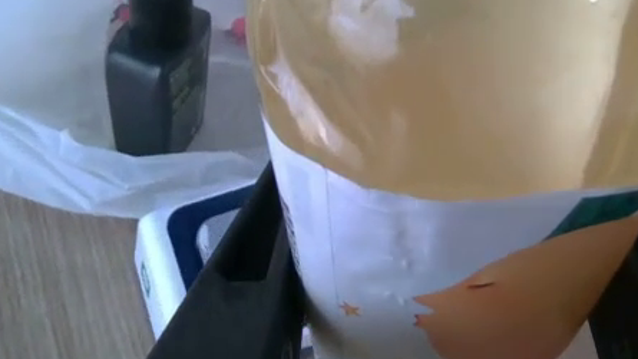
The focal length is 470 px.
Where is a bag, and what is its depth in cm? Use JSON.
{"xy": [30, 10], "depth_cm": 28.8}
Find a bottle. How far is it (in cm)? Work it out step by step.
Location: (158, 45)
Edges: (108, 47), (208, 55)
Size in pixels = √((208 − 108)² + (55 − 47)²) = 100 px
Actual size ≈ 5.6 cm
Distance = focal length × actual size / size in pixels = 470 × 5.6 / 100 = 26.3 cm
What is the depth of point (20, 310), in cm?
23.5
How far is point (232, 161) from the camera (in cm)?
26.6
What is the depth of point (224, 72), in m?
0.381
